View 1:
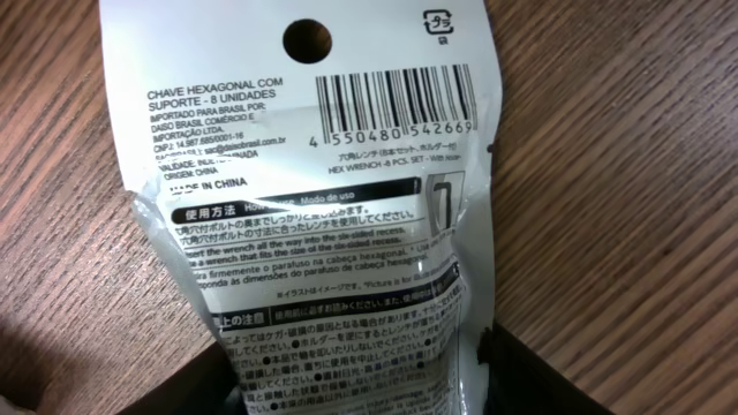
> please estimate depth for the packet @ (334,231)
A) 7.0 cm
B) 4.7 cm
A
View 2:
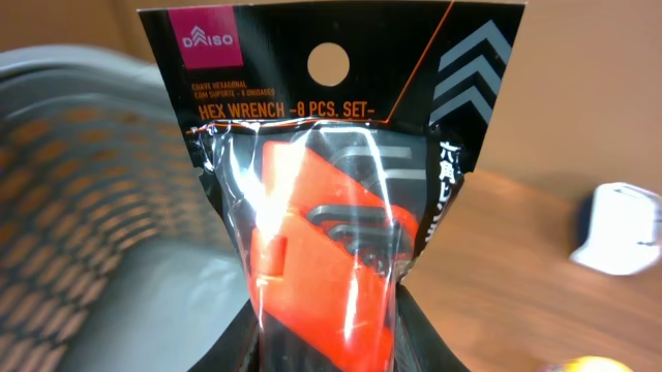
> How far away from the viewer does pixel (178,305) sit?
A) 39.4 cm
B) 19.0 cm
A
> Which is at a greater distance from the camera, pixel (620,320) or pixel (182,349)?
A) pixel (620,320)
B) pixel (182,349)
A
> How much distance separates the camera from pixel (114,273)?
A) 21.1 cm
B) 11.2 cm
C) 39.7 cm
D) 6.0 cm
C
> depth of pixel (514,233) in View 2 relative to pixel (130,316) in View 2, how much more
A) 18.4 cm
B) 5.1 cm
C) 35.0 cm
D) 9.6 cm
A
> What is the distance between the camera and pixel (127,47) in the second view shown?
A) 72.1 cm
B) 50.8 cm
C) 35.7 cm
B
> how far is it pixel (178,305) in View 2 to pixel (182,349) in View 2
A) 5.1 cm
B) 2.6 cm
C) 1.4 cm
A
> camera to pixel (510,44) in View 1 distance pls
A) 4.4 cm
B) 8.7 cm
B
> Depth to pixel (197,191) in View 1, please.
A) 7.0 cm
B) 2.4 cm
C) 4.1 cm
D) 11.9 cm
A
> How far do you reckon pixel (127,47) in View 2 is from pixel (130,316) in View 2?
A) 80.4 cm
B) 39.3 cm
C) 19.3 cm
B
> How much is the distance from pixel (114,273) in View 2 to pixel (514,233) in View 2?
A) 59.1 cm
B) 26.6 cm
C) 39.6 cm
A
